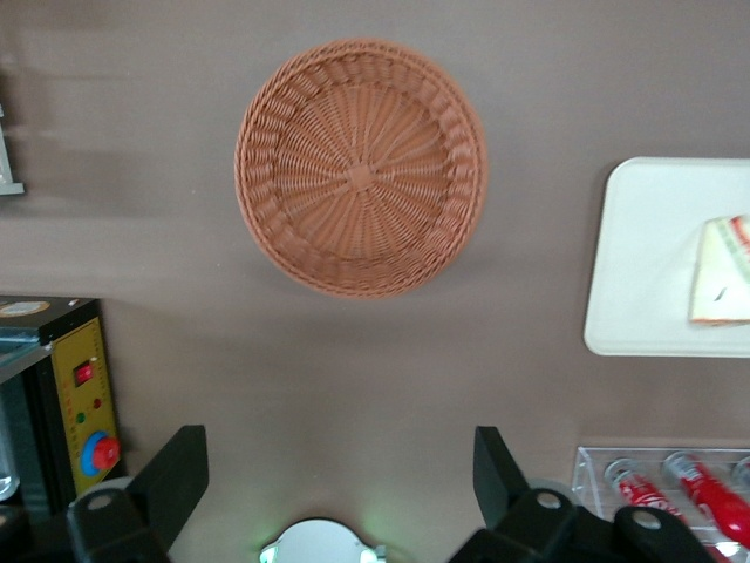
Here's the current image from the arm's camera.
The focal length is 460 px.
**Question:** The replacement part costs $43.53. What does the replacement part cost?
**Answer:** $43.53

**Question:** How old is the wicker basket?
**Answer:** The photo can't show how old the basket is.

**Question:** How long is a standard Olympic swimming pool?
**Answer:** A standard Olympic swimming pool is 50 metres long.

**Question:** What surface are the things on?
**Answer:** A plain grey-brown surface

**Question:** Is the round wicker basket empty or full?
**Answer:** Empty

**Question:** What distance lies between the basket at <361, 164> and the tips of the gripper? (Unit: cm)
**Answer:** 44.9cm

